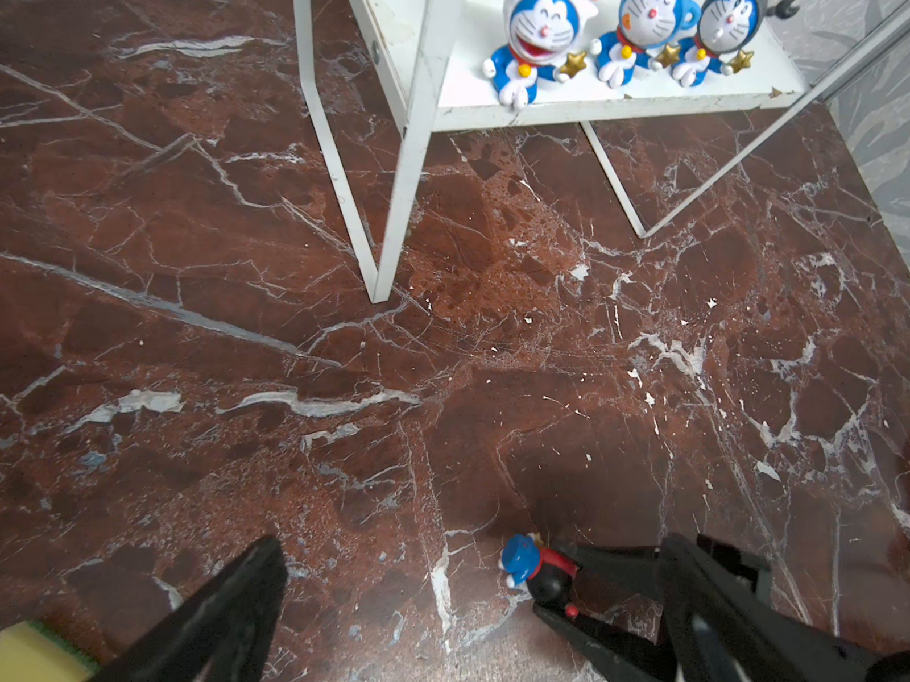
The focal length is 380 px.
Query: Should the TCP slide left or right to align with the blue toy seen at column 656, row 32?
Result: right
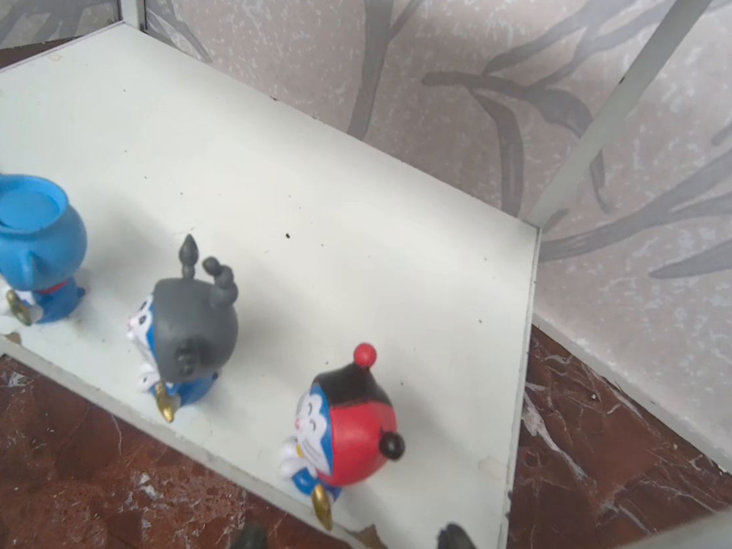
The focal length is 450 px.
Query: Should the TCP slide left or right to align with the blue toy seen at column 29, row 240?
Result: left
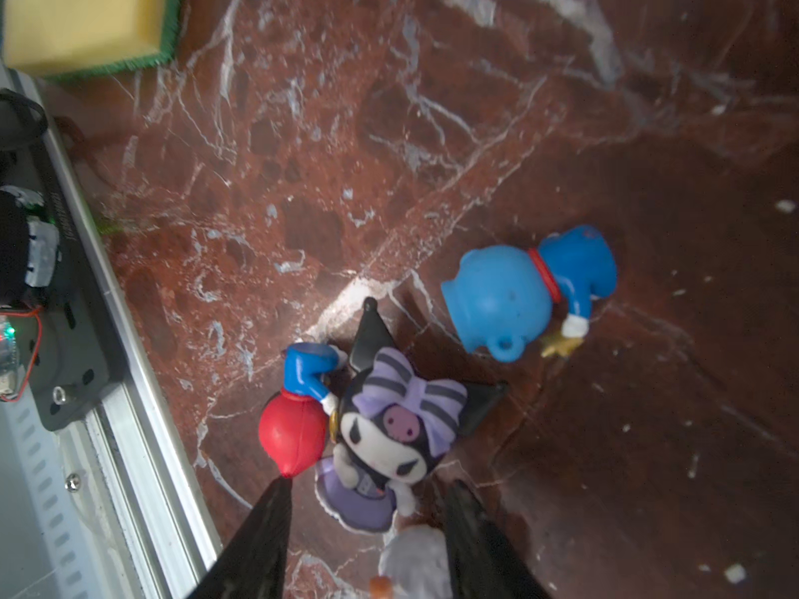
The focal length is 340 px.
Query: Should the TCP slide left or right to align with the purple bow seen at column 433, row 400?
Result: right
